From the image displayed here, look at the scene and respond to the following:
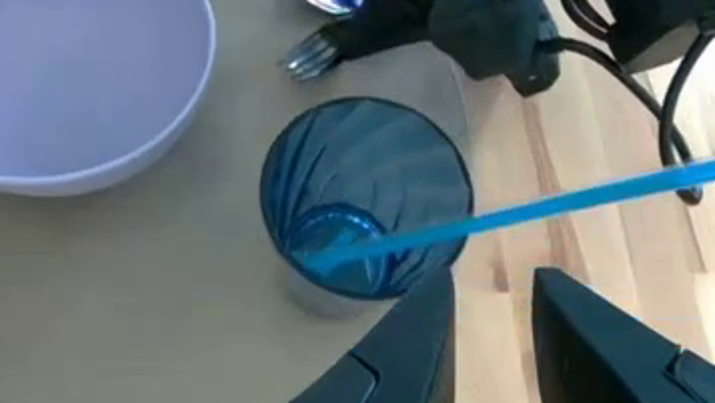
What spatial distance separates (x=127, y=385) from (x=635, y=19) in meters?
0.304

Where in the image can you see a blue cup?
[365, 201]

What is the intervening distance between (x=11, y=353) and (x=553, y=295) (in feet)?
1.025

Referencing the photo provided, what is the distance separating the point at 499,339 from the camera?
0.373 m

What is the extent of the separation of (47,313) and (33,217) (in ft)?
0.168

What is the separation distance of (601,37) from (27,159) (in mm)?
302

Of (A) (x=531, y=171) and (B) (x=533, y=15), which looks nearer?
(B) (x=533, y=15)

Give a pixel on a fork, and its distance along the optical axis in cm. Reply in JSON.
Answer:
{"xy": [313, 47], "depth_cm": 40.8}

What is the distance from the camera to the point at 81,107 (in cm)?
37.3

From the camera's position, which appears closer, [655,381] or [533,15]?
[655,381]

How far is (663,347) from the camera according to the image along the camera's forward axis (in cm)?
7.4

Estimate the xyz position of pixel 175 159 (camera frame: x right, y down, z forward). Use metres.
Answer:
(-0.100, -0.024, 0.381)

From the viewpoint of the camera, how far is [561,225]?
406 millimetres

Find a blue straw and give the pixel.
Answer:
(649, 177)

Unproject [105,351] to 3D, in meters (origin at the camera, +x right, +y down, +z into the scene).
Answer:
(-0.122, 0.074, 0.340)

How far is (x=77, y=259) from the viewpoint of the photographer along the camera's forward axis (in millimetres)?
354

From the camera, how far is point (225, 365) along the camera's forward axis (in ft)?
1.135

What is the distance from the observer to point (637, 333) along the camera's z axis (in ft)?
0.255

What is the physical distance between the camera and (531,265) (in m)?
0.393

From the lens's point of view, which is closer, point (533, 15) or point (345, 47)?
point (533, 15)
